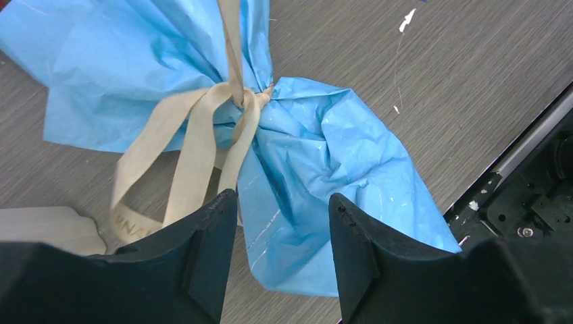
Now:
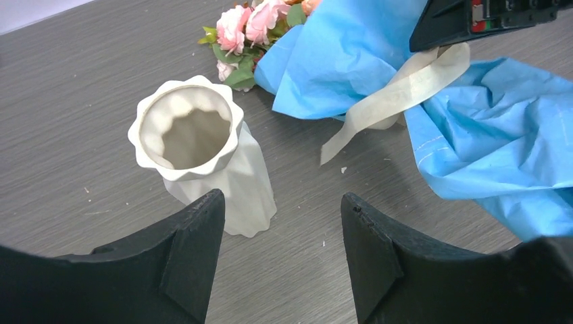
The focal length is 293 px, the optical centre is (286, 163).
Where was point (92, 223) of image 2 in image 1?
out of view
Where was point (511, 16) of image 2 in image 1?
moved
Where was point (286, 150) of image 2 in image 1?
hidden
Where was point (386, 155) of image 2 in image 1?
hidden
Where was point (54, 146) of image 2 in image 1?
out of view
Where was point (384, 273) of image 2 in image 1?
on the gripper
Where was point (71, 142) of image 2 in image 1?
out of view
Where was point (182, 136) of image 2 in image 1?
out of view
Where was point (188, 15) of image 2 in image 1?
out of view
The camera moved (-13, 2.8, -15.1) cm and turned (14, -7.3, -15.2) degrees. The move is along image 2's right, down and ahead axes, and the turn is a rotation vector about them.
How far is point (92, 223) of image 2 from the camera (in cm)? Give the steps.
In image 1: out of view, so can't triangulate
Depth ~ 39.8 cm
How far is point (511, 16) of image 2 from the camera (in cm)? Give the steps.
In image 1: it moved, so can't triangulate
Depth ~ 17.3 cm
